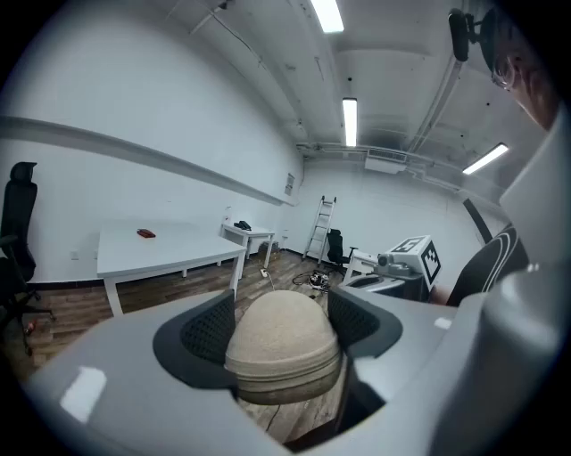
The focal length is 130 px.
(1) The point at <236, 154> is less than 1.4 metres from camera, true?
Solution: No
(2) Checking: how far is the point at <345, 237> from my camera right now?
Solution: 3.49 metres
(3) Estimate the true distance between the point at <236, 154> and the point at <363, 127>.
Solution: 2.66 metres
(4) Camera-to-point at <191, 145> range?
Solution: 1.18 metres
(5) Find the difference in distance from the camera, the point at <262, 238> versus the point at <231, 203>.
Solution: 1.09 metres
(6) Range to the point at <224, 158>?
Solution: 1.62 metres
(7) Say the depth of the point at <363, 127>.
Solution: 2.26 metres
